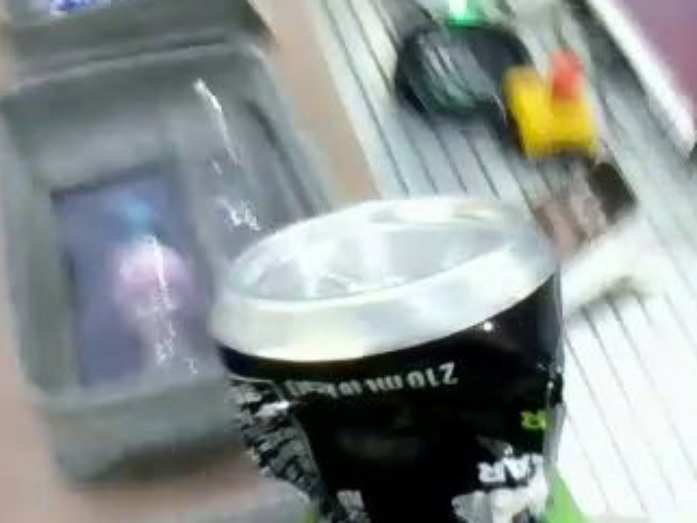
- How far off is the black can at (409, 443) from whoever took this picture, in metres?
- 0.103 m
- What's the length of the vector from the point at (18, 150) to the black can at (409, 443), in metres?
- 0.561 m
- how far away is the point at (669, 185) from the camera in this shot
[metres]
- 0.807 m
- What is the depth value of the point at (459, 343), in metres?
- 0.097 m
- I'm wondering how far the point at (161, 493) is from the point at (669, 185). [metres]
- 0.616 m
- I'm wondering how far the point at (539, 211) is from the point at (576, 270). [metres]
- 0.072 m
- Work out how far the point at (161, 493) is from the camera's viewpoint. [metres]
- 0.492 m
